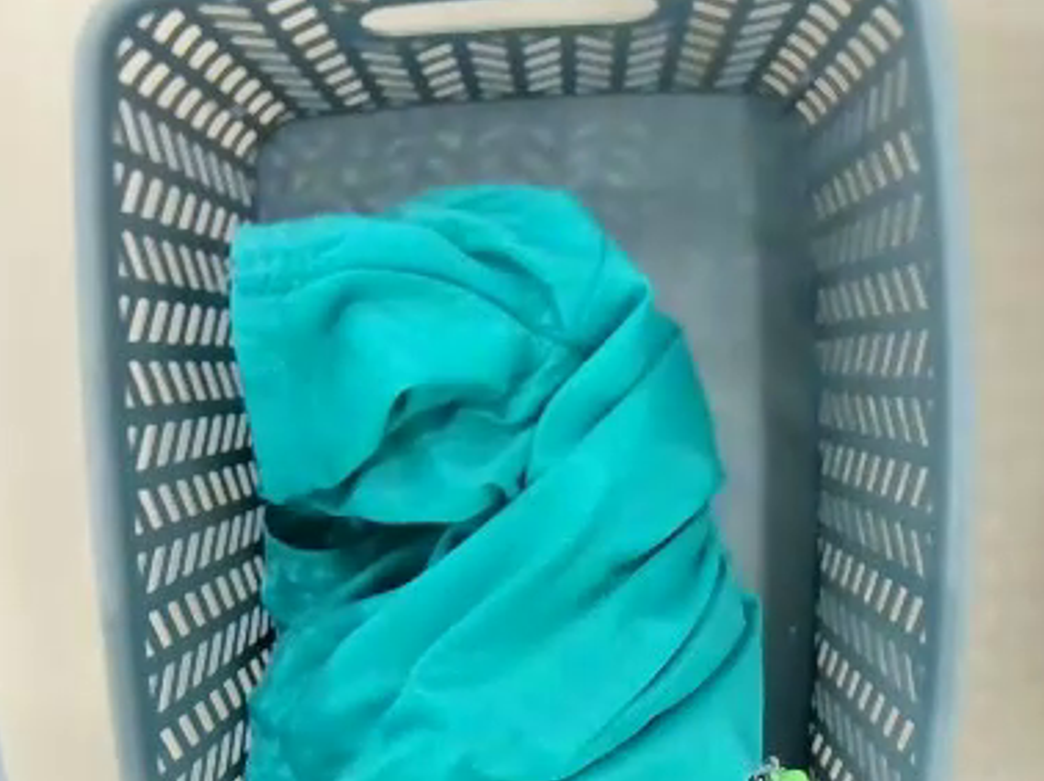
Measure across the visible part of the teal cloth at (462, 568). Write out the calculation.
True size: about 15.3 cm
Edges: (270, 572), (728, 564)
Apparent size = sqrt((728 - 270)^2 + (572 - 564)^2) = 458 px
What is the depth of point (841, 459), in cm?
31.2
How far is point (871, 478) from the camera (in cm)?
28.0
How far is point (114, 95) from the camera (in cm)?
25.0
